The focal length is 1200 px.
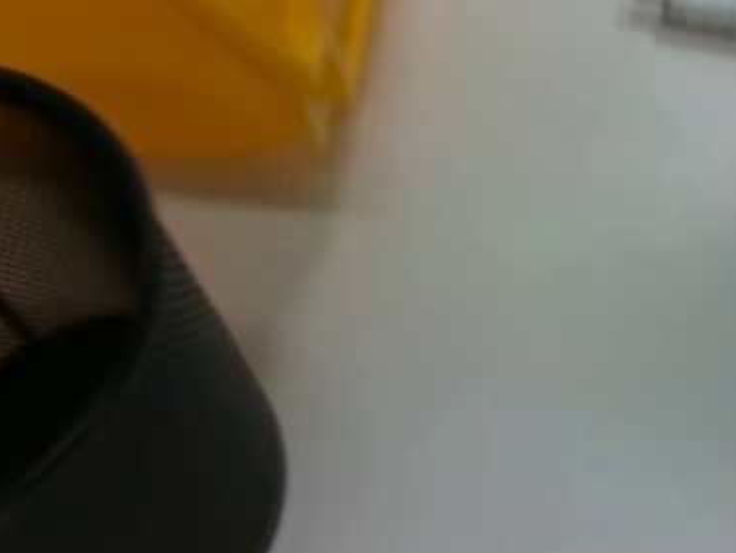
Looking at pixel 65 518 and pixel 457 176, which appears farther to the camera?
pixel 457 176

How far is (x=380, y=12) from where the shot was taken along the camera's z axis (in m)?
0.329

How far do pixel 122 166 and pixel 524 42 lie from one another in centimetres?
15.6

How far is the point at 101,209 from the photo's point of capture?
234 mm

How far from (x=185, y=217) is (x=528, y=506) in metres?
0.114

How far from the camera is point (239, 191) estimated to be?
310 millimetres

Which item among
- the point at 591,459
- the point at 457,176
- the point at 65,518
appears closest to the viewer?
the point at 65,518

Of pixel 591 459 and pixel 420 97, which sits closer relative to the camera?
pixel 591 459

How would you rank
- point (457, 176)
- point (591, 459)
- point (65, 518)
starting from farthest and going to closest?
point (457, 176)
point (591, 459)
point (65, 518)

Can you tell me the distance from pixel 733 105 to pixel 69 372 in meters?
0.176

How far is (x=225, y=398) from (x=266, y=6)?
14.1cm

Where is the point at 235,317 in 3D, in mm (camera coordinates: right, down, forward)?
(-32, 10, 295)

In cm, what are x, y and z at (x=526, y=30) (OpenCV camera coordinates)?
(4.3, -6.6, 31.9)

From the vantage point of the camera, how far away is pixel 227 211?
12.14 inches

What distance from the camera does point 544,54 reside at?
1.036ft

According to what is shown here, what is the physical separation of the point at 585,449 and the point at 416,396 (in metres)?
0.041

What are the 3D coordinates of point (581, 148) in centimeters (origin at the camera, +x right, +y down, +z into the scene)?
(5.4, -3.3, 30.2)

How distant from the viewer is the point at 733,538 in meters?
0.255

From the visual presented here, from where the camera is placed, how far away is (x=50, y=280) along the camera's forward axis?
0.269 m

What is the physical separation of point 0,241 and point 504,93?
0.435ft

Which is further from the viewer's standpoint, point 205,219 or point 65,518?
point 205,219

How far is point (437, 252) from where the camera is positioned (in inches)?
11.61

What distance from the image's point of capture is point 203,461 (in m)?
0.221
